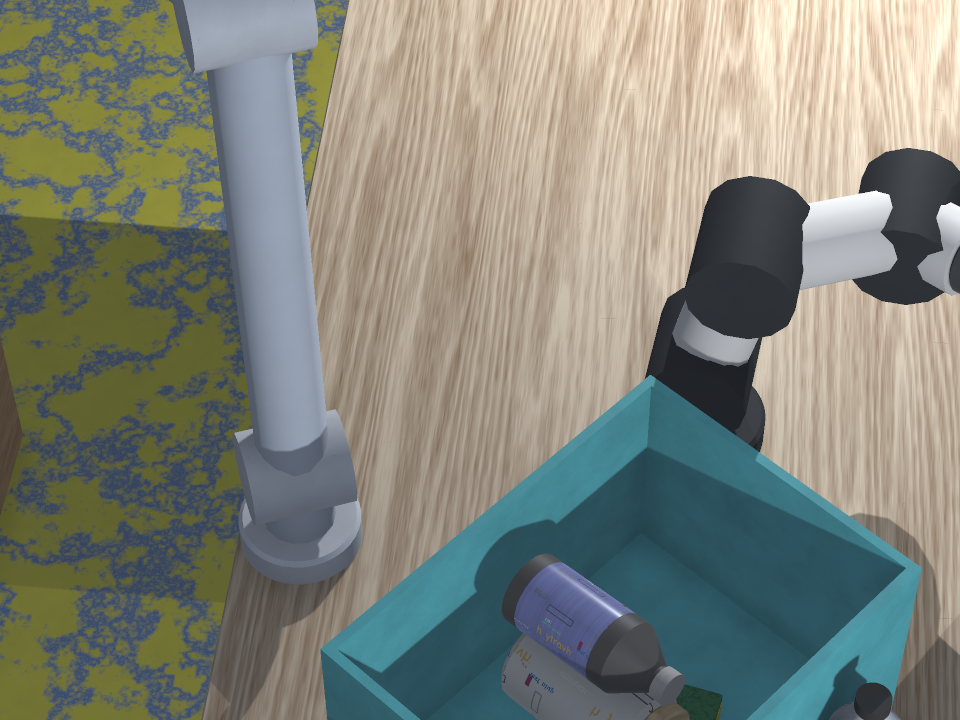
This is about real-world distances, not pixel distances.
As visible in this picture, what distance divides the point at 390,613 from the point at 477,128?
804mm

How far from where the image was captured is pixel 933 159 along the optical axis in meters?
2.35

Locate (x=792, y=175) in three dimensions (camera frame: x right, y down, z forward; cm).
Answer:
(33.2, -19.6, 269.9)

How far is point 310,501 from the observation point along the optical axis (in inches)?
90.08

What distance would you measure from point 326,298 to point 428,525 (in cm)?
30.7

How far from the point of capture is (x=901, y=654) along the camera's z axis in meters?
2.19

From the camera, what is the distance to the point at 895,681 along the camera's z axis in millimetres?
2227

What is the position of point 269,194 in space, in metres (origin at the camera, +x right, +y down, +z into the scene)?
(-0.167, -0.131, 2.015)

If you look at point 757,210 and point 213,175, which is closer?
point 757,210

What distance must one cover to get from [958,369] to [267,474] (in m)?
0.72

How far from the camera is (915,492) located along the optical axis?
95.51 inches

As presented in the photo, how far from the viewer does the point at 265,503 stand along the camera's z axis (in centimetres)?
227.4

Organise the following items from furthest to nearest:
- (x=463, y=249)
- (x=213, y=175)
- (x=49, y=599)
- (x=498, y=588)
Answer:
(x=213, y=175), (x=49, y=599), (x=463, y=249), (x=498, y=588)

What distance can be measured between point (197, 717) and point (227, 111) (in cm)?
150.5

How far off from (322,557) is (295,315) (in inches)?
12.09

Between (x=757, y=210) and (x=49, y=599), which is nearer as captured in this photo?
(x=757, y=210)

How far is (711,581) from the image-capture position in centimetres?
235.0

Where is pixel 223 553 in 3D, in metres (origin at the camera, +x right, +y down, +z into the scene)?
(-0.350, 0.264, 3.466)

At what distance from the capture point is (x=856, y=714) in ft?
6.80

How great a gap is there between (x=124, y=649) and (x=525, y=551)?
1.27m

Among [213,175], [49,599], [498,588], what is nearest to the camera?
[498,588]

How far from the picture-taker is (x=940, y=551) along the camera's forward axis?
2.38 m
